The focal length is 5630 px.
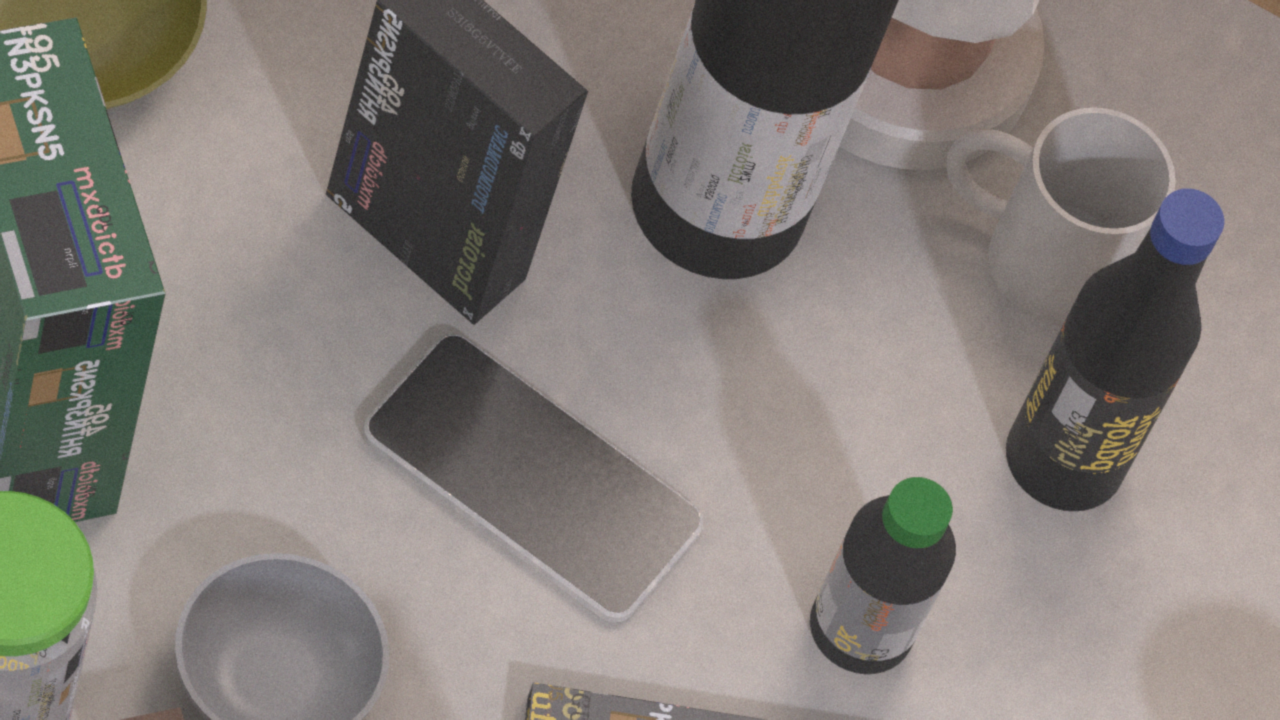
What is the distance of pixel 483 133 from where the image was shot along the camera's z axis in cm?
258.6

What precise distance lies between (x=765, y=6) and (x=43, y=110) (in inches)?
13.02

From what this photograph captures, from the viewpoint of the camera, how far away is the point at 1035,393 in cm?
267.7

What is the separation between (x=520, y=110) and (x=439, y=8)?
0.208 feet

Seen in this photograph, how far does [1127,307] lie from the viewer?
8.466 ft

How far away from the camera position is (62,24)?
2.500 meters

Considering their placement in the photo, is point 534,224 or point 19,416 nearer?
point 19,416

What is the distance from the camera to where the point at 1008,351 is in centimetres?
275.6

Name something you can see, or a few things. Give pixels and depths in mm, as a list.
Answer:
- mug (1067, 203): 2798 mm

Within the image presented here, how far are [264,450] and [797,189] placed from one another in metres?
0.282

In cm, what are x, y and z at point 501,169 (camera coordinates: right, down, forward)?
(-6.4, -8.8, 259.5)

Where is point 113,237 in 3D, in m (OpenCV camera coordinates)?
(-0.229, -0.053, 2.452)

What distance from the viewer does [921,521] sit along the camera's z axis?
2.557 m

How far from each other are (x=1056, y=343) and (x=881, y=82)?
20.0 centimetres

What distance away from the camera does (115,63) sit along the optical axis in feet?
8.983

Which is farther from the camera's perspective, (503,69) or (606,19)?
(606,19)

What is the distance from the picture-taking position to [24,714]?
2.483 meters
